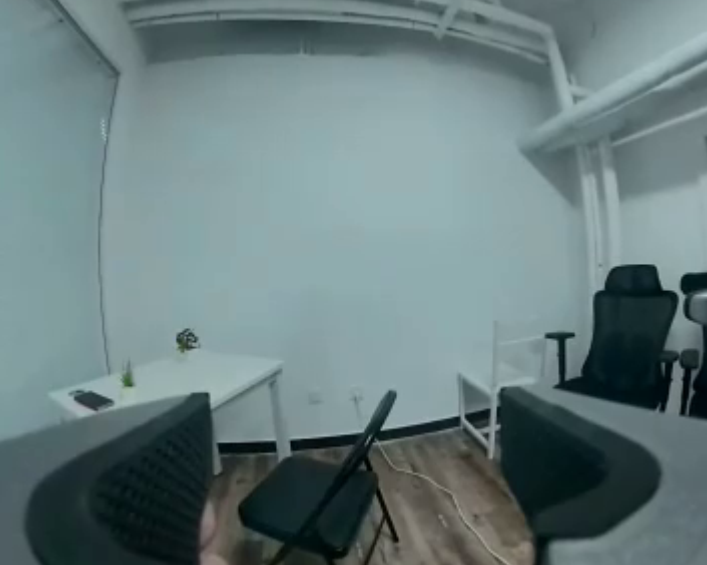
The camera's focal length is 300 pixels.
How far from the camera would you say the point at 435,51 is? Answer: 1.90 meters
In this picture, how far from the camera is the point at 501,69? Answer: 1.99 meters
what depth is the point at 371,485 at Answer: 1.02 meters
